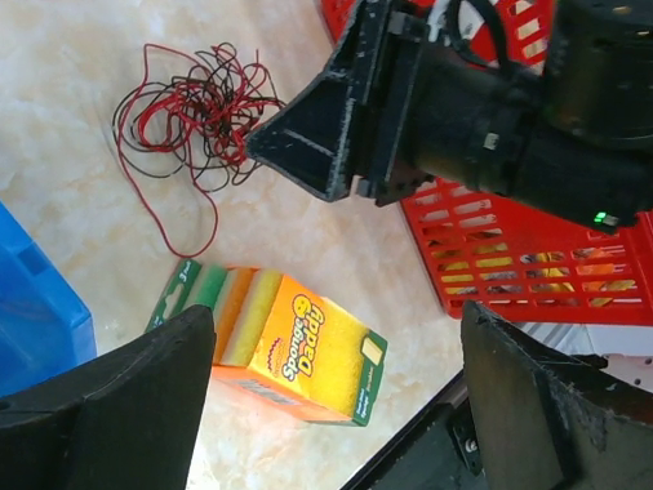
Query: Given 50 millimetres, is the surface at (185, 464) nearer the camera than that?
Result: No.
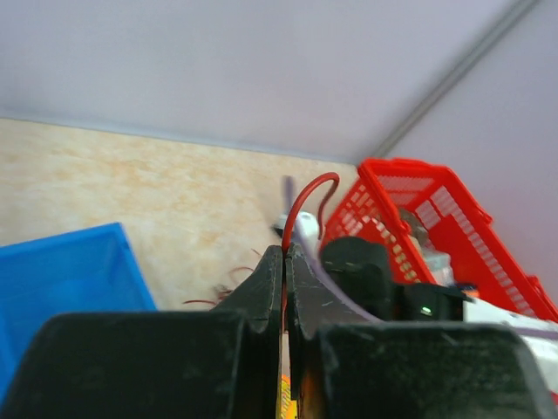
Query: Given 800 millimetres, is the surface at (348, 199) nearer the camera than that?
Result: Yes.
